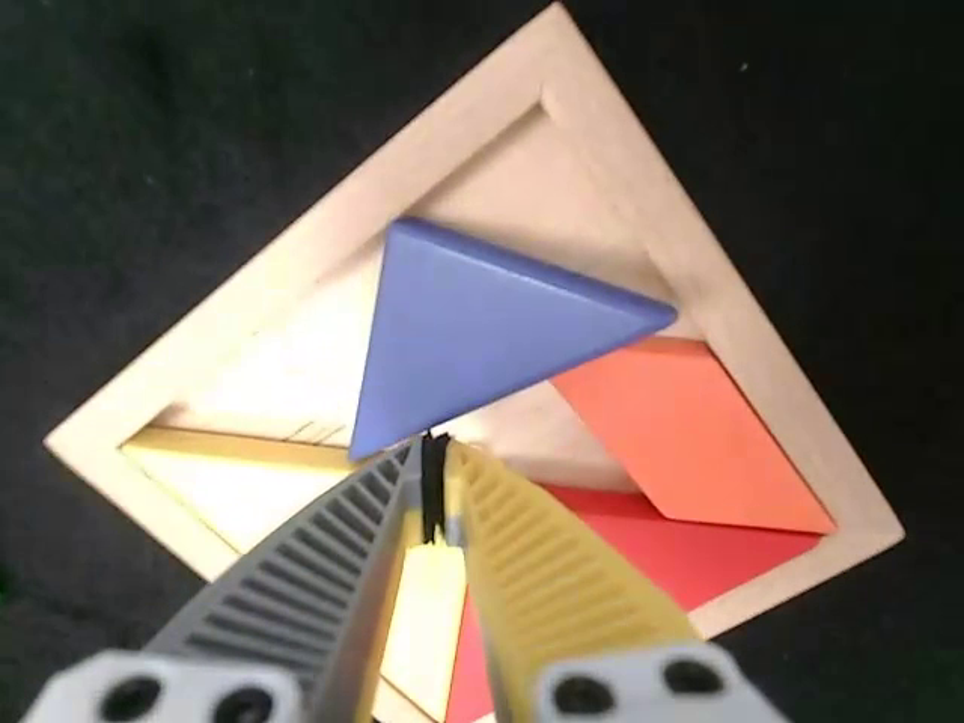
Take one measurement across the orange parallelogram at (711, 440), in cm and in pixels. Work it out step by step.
Real span ≈ 2.5 cm
Endpoints: (642, 492), (752, 410)
Span in pixels = √((752 − 642)² + (492 − 410)²) = 137 px
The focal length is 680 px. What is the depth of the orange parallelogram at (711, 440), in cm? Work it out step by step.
Distance from the camera = focal length × real span / span in pixels = 680 × 2.5 / 137 = 12.4 cm
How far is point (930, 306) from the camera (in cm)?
12.1
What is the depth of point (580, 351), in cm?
11.0
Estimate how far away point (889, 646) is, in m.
0.156
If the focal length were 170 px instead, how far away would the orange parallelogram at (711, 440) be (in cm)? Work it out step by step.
Distance from the camera = focal length × real span / span in pixels = 170 × 2.5 / 137 = 3.1 cm
